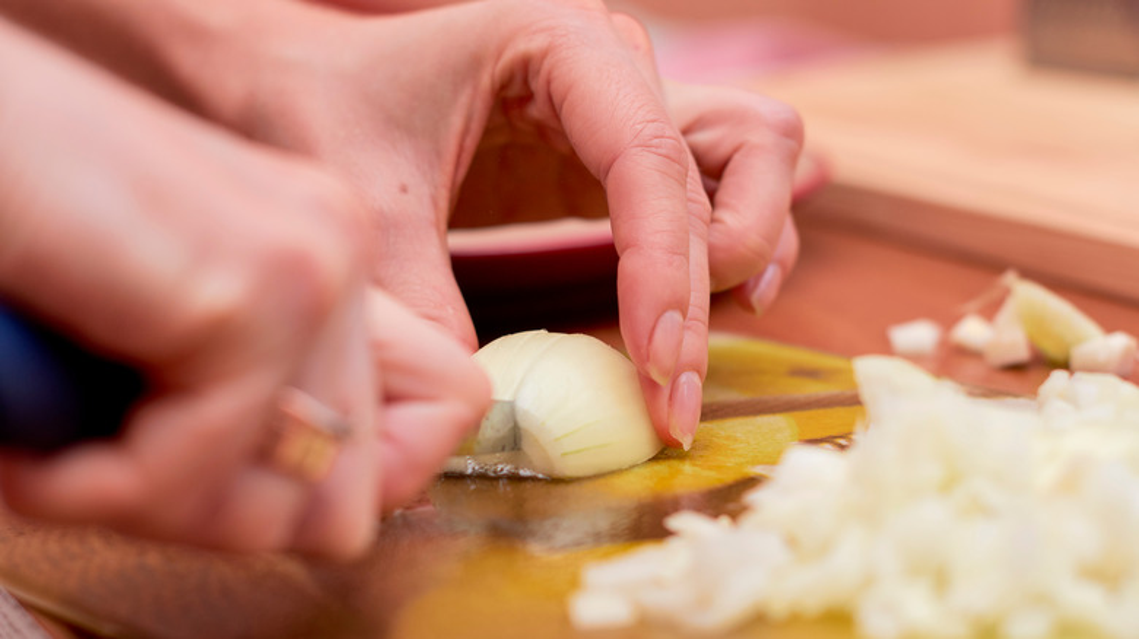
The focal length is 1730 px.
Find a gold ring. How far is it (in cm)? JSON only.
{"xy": [305, 436], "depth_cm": 30.7}
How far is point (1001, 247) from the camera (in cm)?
58.0
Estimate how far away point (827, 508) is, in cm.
35.1
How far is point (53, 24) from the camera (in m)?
0.506
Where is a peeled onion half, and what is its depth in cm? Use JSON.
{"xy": [564, 406], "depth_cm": 40.5}
